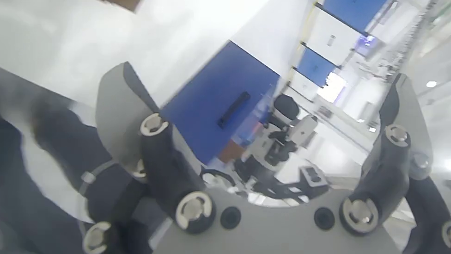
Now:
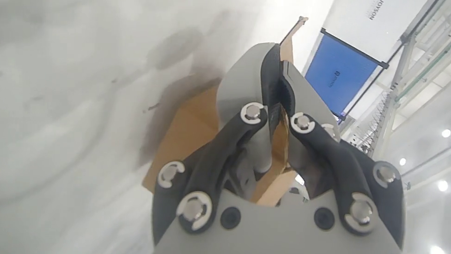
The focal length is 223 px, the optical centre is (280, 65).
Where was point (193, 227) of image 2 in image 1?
on the gripper
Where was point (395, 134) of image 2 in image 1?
[423, 54]
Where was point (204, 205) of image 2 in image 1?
on the gripper
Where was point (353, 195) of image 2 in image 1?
on the gripper
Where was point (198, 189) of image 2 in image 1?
on the gripper
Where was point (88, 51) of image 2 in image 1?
out of view
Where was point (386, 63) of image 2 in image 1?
out of view
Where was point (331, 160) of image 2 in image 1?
on the gripper
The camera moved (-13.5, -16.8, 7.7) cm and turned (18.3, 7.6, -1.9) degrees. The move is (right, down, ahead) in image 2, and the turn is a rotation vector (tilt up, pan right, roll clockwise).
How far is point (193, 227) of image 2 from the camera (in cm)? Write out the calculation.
Same point in image 1: it moves with the camera, so can't triangulate
Estimated depth ~ 5.5 cm
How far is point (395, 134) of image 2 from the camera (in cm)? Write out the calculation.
Same point in image 1: (423, 54)
Lens distortion: small
Corrected for the turn = (423, 54) rotated by (-18.3, -7.6, 1.9) degrees = (388, 129)
Disparity in x = 388 - 395 = -7 px, too small to triangulate
Estimated depth ~ 592.7 cm
